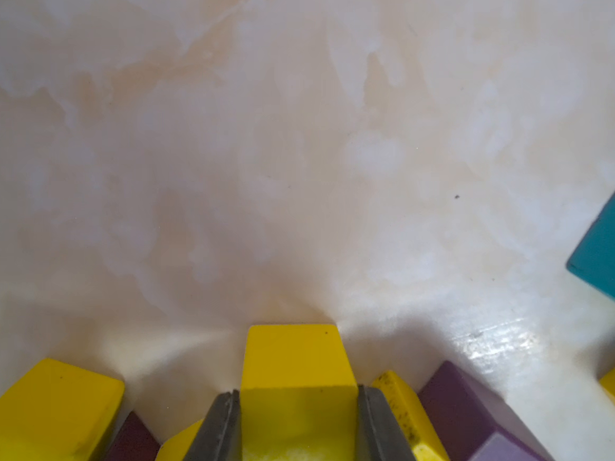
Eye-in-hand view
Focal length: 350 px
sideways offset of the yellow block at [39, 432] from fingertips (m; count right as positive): -0.067
